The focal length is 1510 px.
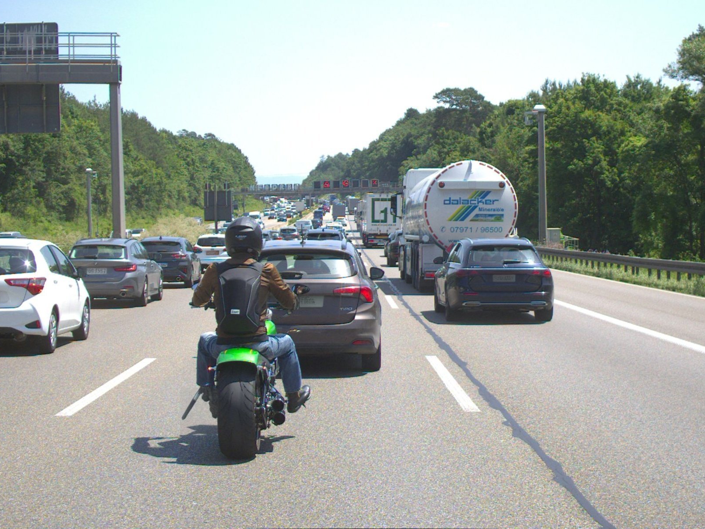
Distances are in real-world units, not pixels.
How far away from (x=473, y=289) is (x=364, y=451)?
14.7 meters

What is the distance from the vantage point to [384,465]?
1019cm

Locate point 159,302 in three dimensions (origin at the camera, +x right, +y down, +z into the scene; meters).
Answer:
(-4.16, 0.82, 32.60)

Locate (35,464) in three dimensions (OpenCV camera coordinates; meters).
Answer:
(-2.13, 1.34, 10.16)

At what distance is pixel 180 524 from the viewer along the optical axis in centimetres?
808

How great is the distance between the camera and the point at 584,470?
33.0 feet

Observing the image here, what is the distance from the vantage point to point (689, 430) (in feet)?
39.6

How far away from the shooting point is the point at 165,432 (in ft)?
39.1

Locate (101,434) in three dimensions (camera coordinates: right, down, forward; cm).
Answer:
(-194, 131, 1168)

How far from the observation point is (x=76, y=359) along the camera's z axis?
743 inches

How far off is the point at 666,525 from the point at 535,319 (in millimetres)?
19170

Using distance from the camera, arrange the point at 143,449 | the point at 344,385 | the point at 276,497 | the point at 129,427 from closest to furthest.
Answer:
the point at 276,497, the point at 143,449, the point at 129,427, the point at 344,385

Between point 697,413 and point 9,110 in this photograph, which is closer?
point 697,413

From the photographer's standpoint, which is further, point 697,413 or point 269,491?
point 697,413

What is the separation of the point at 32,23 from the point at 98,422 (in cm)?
4536

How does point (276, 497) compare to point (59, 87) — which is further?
point (59, 87)

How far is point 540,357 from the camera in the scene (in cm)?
1907

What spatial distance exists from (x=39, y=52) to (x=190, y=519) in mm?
47800

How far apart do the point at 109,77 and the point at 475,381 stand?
132ft

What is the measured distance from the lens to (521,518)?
8373mm

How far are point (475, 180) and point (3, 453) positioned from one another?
2759 cm

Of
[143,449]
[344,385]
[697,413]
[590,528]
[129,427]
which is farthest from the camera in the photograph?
[344,385]

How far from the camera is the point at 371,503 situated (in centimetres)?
881
